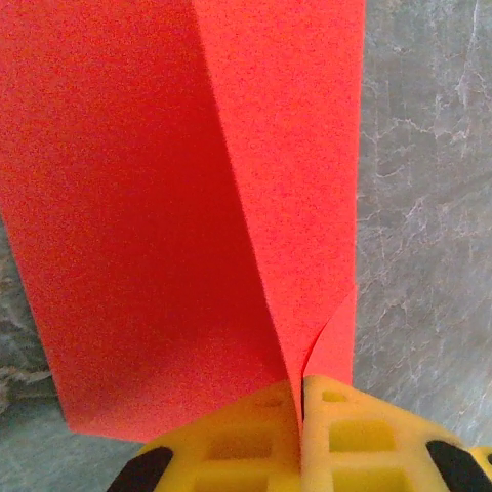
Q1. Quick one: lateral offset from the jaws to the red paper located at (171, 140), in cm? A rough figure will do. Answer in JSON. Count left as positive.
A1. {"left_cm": 3}

